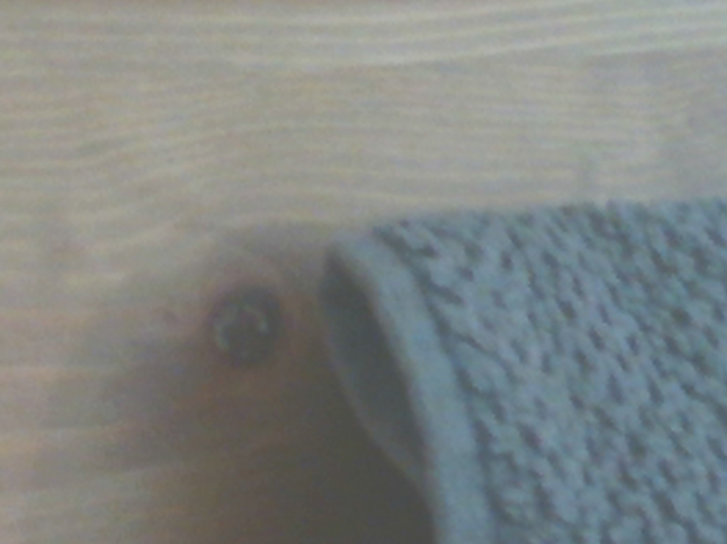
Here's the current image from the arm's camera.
Which of the point at <493, 448> or the point at <308, 17> is the shorter distance from the camera?

The point at <493, 448>

So how far away from us is the point at <487, 175> in this picture?

23.2 centimetres

If I'm looking through this camera, how far away is the point at <194, 59>?

21.3 centimetres

So how far away from us is the point at <543, 451> in this picture?

18.4 centimetres

what depth is the point at <167, 302> at

20.3 centimetres

How far back from the lens is the point at <261, 225>?

21.2 centimetres

